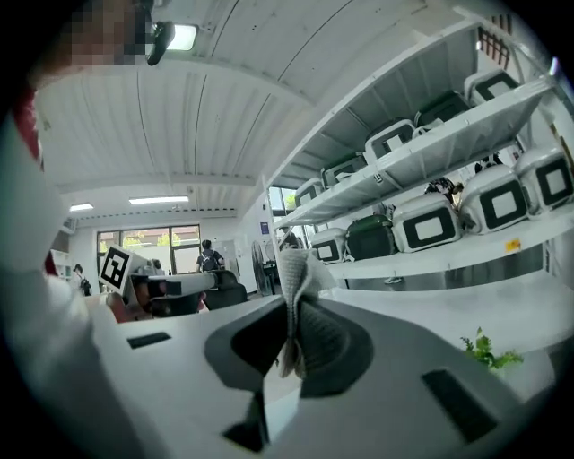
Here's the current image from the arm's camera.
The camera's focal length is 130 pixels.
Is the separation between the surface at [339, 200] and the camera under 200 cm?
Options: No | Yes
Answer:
Yes
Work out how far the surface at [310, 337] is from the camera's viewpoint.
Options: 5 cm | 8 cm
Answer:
8 cm
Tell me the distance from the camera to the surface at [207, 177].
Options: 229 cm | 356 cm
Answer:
229 cm
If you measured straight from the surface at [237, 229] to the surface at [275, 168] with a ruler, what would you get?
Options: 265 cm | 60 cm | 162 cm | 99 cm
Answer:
265 cm
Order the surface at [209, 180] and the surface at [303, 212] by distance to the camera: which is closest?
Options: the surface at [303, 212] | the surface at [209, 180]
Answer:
the surface at [303, 212]
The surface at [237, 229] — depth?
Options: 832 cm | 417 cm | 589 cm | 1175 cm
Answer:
417 cm
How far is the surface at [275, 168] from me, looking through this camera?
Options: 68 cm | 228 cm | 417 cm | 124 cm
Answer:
228 cm
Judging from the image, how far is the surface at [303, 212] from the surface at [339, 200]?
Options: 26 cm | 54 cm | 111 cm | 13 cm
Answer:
26 cm
